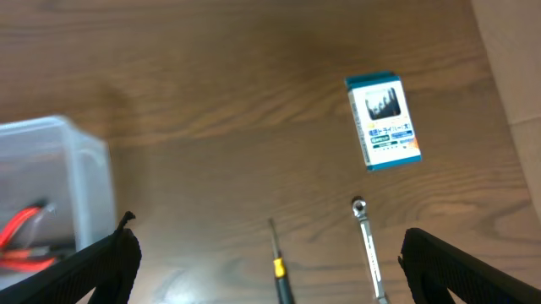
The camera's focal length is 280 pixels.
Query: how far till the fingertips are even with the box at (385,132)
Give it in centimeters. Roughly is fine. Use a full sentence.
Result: Depth-wise, along the approach, the box at (385,132) lies in front of the fingers by 30 cm.
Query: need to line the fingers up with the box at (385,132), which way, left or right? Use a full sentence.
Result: For alignment with the box at (385,132), the direction of travel is right.
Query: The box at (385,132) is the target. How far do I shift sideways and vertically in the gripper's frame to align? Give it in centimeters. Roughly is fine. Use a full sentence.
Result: Aligning the claw with the box at (385,132) in the end effector's frame takes 17 cm right and 7 cm down.
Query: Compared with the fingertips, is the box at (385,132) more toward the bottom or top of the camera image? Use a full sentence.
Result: The box at (385,132) is nearer the top of the camera image than the fingertips.
